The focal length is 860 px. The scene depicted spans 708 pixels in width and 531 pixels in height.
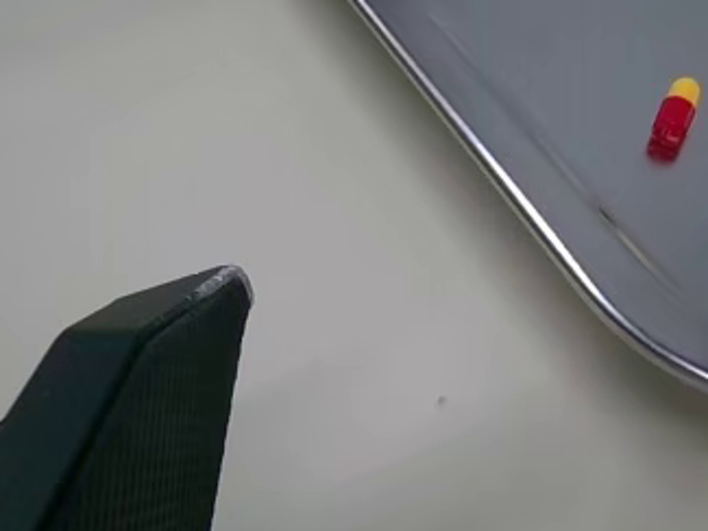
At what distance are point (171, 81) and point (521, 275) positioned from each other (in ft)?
0.317

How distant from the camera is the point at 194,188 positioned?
18.8 centimetres

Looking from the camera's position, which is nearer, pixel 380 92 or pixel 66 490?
pixel 66 490

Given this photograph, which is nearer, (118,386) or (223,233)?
(118,386)

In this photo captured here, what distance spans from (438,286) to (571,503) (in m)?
0.050

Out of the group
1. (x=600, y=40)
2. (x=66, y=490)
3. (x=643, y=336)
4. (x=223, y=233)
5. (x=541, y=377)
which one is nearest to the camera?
(x=66, y=490)

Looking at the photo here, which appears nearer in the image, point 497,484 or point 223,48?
point 497,484

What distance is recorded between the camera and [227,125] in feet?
0.649

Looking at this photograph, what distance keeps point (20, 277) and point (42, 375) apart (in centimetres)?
11.0

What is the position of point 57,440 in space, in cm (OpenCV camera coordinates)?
(-2.1, 1.3, 6.6)

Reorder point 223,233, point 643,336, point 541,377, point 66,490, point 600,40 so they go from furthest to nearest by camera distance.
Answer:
1. point 600,40
2. point 223,233
3. point 541,377
4. point 643,336
5. point 66,490

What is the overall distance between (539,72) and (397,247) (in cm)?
6.2

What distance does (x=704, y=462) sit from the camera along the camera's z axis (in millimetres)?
143

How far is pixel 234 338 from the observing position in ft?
0.332

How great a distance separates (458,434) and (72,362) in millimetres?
89

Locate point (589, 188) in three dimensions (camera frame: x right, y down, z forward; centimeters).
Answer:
(5.1, -1.7, 17.9)

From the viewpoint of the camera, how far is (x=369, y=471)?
0.484ft

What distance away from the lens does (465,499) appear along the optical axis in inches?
5.65

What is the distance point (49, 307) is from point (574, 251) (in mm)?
101

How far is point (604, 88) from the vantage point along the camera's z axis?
198 millimetres

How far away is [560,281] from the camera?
167 millimetres

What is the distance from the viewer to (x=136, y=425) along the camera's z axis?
7.2 centimetres

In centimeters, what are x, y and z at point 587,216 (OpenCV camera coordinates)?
(4.1, -0.9, 14.7)
